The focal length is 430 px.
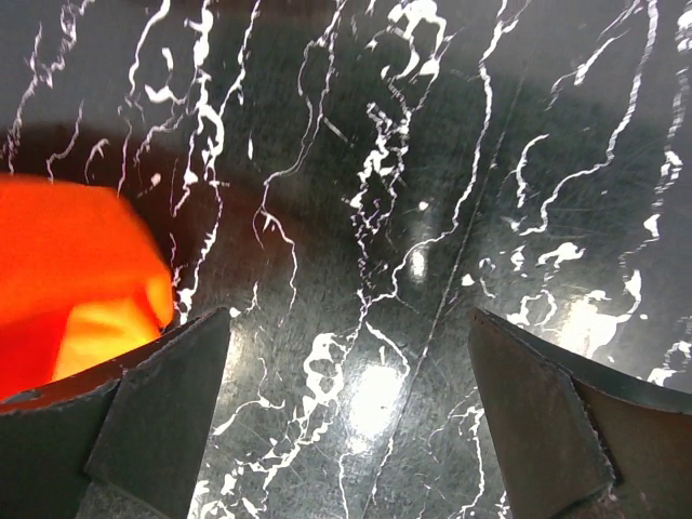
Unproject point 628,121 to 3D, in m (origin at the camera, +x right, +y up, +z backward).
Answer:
(0.148, 0.076, -0.222)

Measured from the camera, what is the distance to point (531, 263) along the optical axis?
23.4 centimetres

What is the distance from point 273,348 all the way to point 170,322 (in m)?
0.064

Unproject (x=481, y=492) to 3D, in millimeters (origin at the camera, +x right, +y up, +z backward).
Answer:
(79, -137, -252)

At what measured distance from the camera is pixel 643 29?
8.53 inches

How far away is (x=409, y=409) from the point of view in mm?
249

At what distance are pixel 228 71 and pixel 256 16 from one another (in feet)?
0.110

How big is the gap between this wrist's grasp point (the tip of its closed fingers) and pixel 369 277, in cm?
9.5

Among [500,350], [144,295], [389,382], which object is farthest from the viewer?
[389,382]

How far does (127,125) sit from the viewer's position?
244 millimetres

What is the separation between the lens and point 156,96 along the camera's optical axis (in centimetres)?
24.1

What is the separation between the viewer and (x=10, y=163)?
252mm

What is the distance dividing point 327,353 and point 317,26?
0.183 m

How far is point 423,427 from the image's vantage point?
0.250 meters

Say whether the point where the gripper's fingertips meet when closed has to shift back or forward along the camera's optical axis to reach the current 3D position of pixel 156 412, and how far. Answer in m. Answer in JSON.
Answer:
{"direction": "back", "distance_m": 0.054}

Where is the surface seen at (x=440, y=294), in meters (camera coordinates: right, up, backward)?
(0.051, -0.017, -0.240)

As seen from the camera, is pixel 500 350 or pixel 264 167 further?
pixel 264 167

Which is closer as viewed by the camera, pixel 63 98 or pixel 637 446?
pixel 637 446

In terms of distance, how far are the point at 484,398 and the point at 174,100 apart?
0.224 m

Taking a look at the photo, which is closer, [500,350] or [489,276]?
[500,350]

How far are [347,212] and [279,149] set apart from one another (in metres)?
0.052

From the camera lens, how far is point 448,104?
0.750 ft

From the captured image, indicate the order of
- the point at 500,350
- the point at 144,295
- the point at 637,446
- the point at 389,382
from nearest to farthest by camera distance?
the point at 637,446 → the point at 500,350 → the point at 144,295 → the point at 389,382

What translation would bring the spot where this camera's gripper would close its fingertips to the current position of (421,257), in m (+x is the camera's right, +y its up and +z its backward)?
(0.042, 0.023, -0.090)

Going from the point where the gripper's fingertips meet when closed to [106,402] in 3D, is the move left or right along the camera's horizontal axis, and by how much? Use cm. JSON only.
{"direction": "left", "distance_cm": 4.2}

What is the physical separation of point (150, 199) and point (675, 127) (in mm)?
292

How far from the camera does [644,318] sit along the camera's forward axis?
9.16 inches
